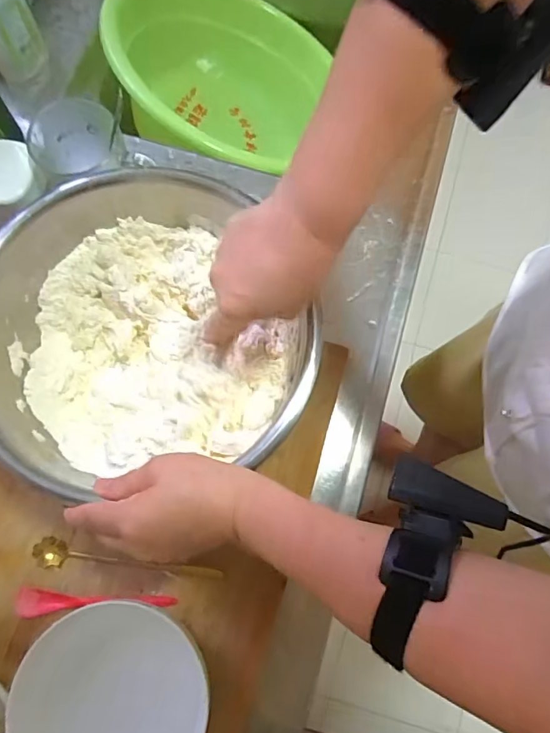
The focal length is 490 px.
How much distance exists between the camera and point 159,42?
0.759 meters

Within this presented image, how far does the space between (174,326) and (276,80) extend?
54.6 cm

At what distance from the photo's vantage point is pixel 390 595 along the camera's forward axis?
10.47 inches

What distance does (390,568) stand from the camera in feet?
0.876

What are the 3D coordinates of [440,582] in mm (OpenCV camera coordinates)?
(89, 117, 258)

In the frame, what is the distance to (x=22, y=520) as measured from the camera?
46.0cm

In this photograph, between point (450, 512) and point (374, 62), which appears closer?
point (374, 62)

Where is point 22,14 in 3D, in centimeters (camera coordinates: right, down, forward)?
(-27.2, -37.8, 55.9)

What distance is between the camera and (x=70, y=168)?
0.526m

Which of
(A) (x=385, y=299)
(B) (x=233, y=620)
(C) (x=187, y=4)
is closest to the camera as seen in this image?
(B) (x=233, y=620)

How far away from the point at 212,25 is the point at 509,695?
2.896 feet

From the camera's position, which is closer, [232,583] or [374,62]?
[374,62]

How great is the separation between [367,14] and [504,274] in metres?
1.294

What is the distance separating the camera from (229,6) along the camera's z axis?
0.763 meters

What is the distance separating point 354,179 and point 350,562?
0.222 metres

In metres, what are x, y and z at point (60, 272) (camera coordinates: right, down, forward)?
(-0.201, -0.087, 0.471)

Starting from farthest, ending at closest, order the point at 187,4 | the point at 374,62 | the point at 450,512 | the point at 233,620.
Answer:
1. the point at 187,4
2. the point at 233,620
3. the point at 450,512
4. the point at 374,62

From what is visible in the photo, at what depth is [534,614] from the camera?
0.239 m

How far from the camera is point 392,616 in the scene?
26.8cm

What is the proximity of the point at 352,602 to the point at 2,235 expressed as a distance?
0.393 m

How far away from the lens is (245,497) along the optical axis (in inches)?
12.55

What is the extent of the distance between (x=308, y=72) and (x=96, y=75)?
350 mm

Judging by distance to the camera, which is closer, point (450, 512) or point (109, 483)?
point (450, 512)
